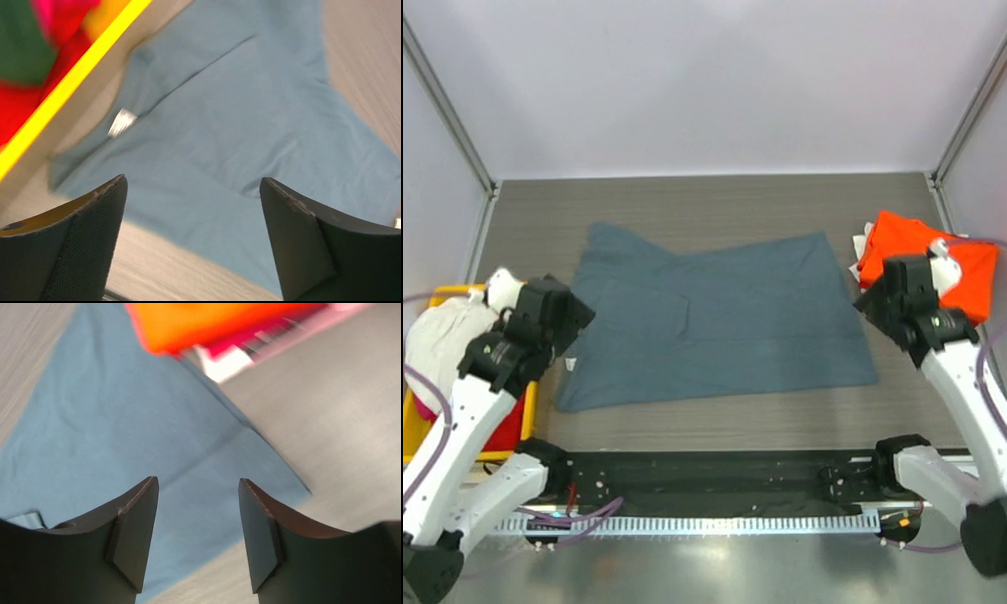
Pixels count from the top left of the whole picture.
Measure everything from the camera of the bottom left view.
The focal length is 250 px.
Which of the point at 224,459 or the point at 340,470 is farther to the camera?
the point at 224,459

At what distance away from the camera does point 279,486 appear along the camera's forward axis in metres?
0.277

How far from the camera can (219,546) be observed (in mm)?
311

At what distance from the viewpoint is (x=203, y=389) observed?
0.292 meters

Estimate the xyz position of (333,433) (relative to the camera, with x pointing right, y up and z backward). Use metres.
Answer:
(0.137, 0.020, -0.253)

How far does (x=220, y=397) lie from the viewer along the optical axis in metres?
0.286

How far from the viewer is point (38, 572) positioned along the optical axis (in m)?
0.047

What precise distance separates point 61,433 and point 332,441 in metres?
0.370

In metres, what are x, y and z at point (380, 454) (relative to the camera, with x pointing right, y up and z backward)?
(0.178, -0.001, -0.241)

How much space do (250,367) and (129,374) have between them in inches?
6.19

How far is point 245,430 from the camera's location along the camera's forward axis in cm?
28.2

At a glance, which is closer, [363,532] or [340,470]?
[363,532]

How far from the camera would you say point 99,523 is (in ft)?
0.249

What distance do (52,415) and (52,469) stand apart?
0.284ft

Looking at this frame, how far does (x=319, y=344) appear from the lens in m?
0.246

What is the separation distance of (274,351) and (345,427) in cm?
10.8

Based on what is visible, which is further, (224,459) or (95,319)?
(95,319)
